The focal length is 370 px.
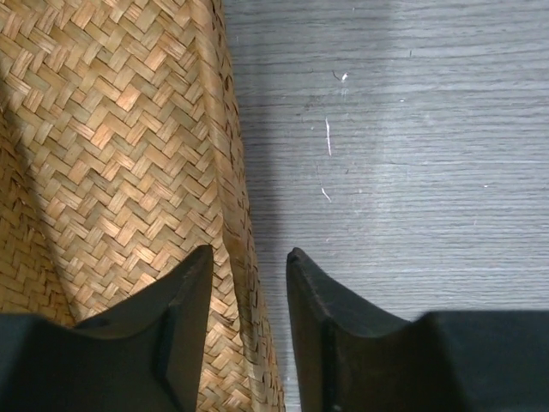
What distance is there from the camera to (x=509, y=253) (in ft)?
0.602

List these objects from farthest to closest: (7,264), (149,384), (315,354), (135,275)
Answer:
(135,275) > (7,264) > (315,354) > (149,384)

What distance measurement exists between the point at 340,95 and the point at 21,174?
146 mm

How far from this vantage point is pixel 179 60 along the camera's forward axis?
15.0 centimetres

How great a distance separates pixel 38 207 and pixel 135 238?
47 millimetres

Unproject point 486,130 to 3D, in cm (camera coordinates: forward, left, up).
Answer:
(16.5, -9.2, 3.3)

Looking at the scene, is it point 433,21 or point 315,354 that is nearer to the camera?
point 315,354

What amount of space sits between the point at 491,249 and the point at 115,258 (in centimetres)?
18.2

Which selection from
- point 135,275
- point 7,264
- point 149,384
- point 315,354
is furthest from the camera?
point 135,275

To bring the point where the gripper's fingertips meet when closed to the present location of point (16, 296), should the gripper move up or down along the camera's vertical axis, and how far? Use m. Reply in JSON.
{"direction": "down", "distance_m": 0.018}

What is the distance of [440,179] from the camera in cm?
17.2

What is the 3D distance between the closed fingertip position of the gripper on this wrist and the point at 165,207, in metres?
0.048

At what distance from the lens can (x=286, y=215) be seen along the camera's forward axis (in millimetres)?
175

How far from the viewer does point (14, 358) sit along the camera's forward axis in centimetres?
3.2

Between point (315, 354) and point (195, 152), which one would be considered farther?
point (195, 152)

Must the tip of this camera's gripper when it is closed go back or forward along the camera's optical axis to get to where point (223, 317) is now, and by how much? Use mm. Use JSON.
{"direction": "forward", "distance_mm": 39}

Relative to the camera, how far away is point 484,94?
161 mm

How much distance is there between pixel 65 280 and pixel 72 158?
0.206 feet

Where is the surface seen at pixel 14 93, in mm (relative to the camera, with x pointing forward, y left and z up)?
(152, 112, 48)

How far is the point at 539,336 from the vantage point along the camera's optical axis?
0.110 feet

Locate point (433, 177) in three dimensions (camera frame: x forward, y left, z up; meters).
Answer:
(0.171, -0.072, 0.013)

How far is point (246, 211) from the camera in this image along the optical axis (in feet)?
0.468

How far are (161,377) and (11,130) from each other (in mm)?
144

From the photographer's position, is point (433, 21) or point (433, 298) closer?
point (433, 21)

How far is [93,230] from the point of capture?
0.564 feet

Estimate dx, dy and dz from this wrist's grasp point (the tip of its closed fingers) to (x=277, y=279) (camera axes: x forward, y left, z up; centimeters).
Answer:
(3.6, -1.2, -1.7)
